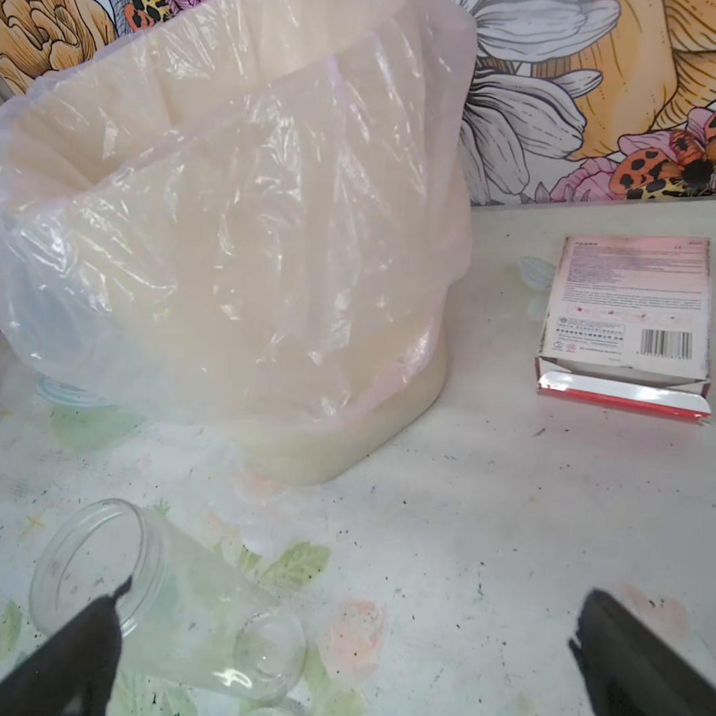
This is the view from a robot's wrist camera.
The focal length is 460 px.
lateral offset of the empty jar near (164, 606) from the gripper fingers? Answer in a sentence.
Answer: My estimate is 7.5 centimeters to the left.
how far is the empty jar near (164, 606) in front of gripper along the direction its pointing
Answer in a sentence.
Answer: The empty jar near (164, 606) is 6.2 centimeters ahead.
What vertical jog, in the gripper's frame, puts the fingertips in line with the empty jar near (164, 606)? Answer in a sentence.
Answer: It's 8.2 centimeters down in the gripper's frame.
